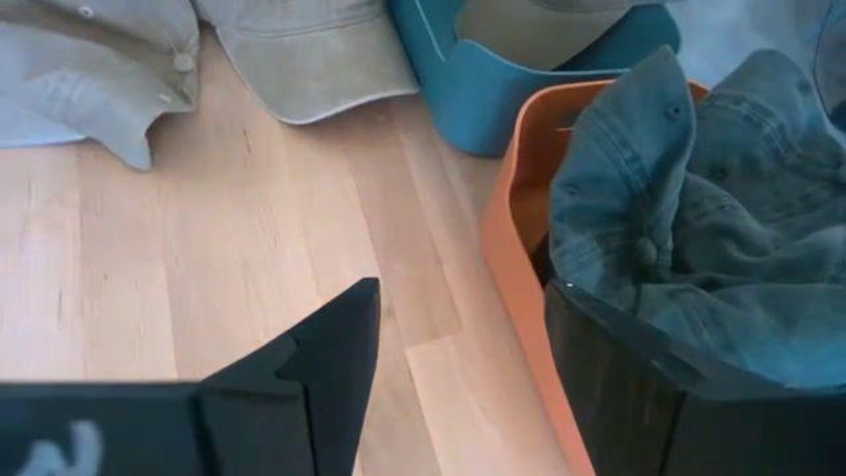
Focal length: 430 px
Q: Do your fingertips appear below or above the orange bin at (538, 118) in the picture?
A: Below.
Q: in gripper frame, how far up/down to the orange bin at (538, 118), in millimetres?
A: 30 mm up.
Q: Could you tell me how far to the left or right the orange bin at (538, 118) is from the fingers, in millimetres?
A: 64 mm right.
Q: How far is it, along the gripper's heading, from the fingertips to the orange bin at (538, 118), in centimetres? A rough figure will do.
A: 19 cm.
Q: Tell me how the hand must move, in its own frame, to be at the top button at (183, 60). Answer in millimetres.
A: 201 mm left, 69 mm up, 268 mm forward.
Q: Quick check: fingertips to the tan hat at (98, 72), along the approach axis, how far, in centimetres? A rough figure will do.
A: 20 cm.
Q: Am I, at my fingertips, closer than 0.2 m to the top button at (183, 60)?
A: No.
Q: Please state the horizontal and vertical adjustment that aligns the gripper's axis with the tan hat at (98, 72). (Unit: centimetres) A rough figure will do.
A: 22 cm left, 6 cm up.
